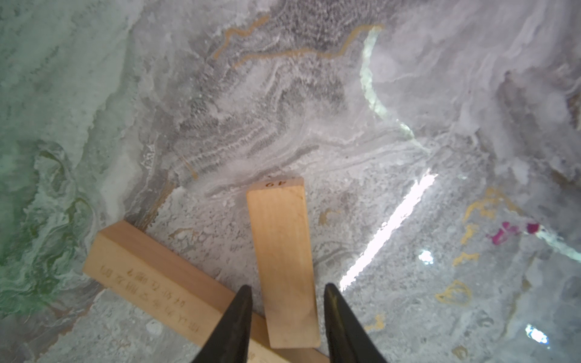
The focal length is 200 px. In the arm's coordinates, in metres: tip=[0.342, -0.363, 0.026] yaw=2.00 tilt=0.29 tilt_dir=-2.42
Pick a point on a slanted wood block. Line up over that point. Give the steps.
Slanted wood block: at (280, 251)
Where the gripper would land: (288, 293)
Offset right in the picture ≈ -0.003 m
Offset up in the picture ≈ 0.022 m
Picture right, in the arm's axes = (cos(yaw), sin(yaw)) = (cos(2.00), sin(2.00)) = (-0.416, 0.909)
Picture up, in the arm's axes = (-sin(yaw), cos(yaw)) = (-0.909, -0.416)
Move = offset right × picture right + offset up × picture up = -0.003 × (-0.416, 0.909) + 0.022 × (-0.909, -0.416) = (-0.019, -0.012) m
Target = tip + move = (0.342, -0.363) + (-0.019, -0.012) = (0.323, -0.375) m
Distance to move = √((-0.019)² + (-0.012)²) = 0.022 m
Lined up before moving (within 0.02 m)? 0.022 ≥ 0.02, so no
